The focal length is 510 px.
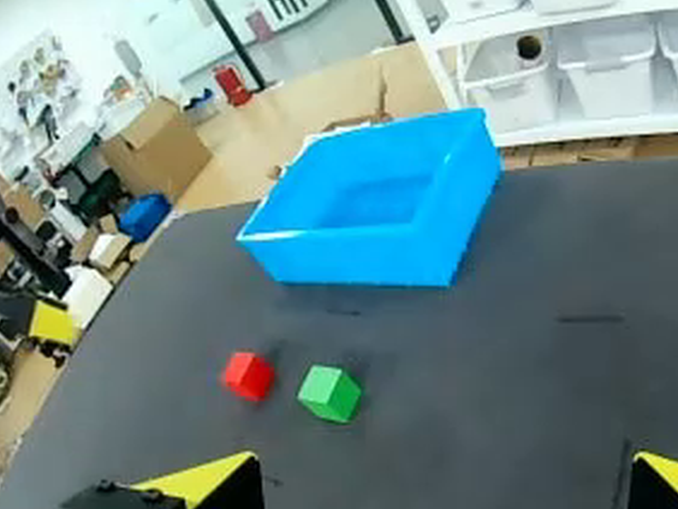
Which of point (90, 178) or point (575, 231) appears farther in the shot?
point (90, 178)

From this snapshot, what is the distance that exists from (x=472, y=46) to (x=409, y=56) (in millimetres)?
1470

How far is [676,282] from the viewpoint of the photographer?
11.27 inches

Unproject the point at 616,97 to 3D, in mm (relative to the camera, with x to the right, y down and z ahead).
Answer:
(794, -487, 1295)

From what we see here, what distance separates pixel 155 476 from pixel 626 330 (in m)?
0.433

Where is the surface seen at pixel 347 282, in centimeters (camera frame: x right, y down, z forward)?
(0.8, 2.6, 48.0)

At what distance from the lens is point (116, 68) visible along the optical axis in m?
4.522

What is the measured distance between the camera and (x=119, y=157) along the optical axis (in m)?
3.325

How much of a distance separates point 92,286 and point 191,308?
2377mm

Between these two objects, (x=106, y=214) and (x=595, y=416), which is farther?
(x=106, y=214)

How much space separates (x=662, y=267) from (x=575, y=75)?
1.239 m

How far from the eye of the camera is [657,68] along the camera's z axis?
125.4cm

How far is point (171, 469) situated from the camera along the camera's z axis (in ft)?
1.431

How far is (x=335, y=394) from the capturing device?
359 mm

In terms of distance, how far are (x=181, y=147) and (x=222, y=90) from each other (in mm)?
1180

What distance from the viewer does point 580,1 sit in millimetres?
1099

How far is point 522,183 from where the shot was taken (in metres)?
0.451

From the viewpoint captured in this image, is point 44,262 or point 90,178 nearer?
point 44,262

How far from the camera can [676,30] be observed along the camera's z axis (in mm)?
1163

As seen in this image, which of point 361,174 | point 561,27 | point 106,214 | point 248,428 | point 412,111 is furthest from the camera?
point 106,214

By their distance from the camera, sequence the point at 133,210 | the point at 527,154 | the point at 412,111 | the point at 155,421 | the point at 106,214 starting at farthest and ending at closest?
the point at 106,214 → the point at 133,210 → the point at 412,111 → the point at 527,154 → the point at 155,421

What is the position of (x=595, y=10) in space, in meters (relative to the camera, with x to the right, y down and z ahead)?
(0.628, -0.661, 1.103)

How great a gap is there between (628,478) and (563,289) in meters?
0.154
